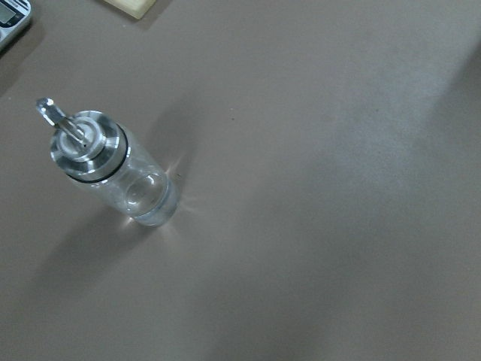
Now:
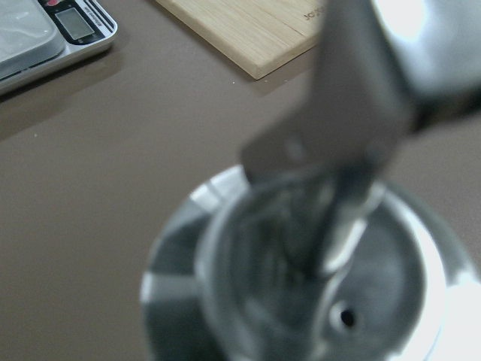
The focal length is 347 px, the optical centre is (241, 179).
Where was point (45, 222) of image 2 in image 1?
[40, 147]
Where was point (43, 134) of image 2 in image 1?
[14, 96]
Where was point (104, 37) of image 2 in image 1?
[23, 15]
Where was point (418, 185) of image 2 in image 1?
[246, 66]
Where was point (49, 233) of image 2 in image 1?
[45, 152]
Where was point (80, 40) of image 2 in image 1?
[9, 22]
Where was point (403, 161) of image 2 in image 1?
[237, 53]
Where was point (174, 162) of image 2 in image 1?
[102, 92]
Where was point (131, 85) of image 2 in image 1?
[56, 46]
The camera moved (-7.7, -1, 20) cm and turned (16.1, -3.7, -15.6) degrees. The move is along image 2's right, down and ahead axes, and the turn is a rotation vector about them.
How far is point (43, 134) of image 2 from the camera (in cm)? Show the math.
In image 1: (14, 96)
Lens distortion: small
Without the rotation = (14, 96) rotated by (-16.1, 3.7, 15.6) degrees = (69, 145)
Disparity in x = 69 - 43 = 26 px
Pixels from centre = 69 - 241 = -172 px
Depth = (focal length * move right - pixels from centre * move ahead) / disparity = (347 * (-7.7) - (-172) * 20) / 26 = (-2671.9 - (-3440)) / 26 = 768.1 / 26 = 29.5 cm
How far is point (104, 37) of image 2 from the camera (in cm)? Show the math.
In image 1: (23, 15)
Lens distortion: small
Without the rotation = (23, 15) rotated by (-16.1, 3.7, 15.6) degrees = (105, 84)
Disparity in y = 84 - 37 = 47 px
Pixels from centre = 84 - 179 = -95 px
Depth = (focal length * move down - pixels from centre * move ahead) / disparity = (347 * (-1) - (-95) * 20) / 47 = (-347 - (-1900)) / 47 = 1553 / 47 = 33.0 cm
